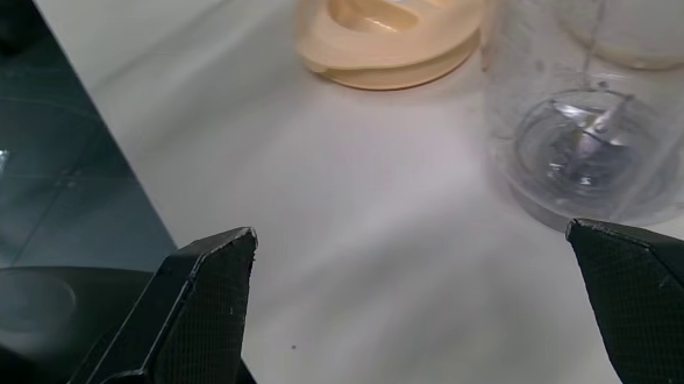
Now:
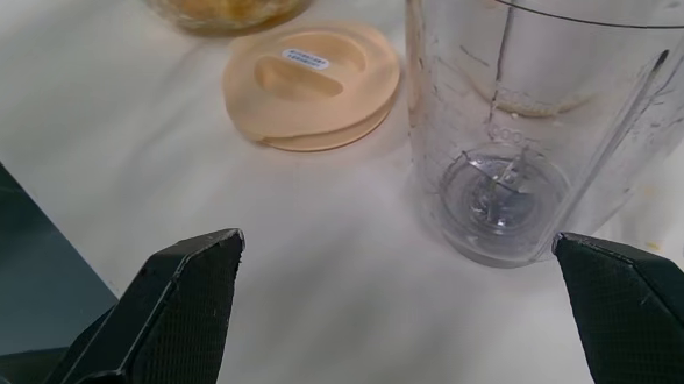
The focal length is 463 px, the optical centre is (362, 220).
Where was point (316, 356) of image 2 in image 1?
[351, 308]
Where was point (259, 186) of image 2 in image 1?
[317, 124]
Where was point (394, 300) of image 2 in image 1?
[446, 259]
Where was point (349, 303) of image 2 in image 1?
[395, 256]
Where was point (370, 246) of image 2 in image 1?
[427, 197]
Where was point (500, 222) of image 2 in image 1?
[585, 181]
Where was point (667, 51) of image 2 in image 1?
out of view
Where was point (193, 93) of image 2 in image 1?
[264, 25]
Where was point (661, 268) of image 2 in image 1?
on the gripper
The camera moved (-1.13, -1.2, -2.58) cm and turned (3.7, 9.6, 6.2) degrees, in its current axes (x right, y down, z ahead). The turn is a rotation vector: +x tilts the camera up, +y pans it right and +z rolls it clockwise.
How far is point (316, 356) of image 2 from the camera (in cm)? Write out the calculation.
In image 1: (351, 308)
Lens distortion: small
With the camera's turn undone = (351, 308) rotated by (-3.7, -9.6, -6.2) degrees = (283, 346)
Shift in x = 283 - 316 = -33 px
Pixels from centre = 283 - 362 = -79 px
Depth = (focal length * move right - pixels from centre * move ahead) / shift = (463 * (-1.13) - (-79) * (-2.58)) / (-33) = (-523.19 - 203.82) / (-33) = -727.01 / (-33) = 22.0 cm
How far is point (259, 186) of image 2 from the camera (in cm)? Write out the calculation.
In image 1: (317, 124)
Lens distortion: small
With the camera's turn undone = (317, 124) rotated by (-3.7, -9.6, -6.2) degrees = (229, 162)
Shift in x = 229 - 259 = -30 px
Pixels from centre = 229 - 362 = -133 px
Depth = (focal length * move right - pixels from centre * move ahead) / shift = (463 * (-1.13) - (-133) * (-2.58)) / (-30) = (-523.19 - 343.14) / (-30) = -866.33 / (-30) = 28.9 cm
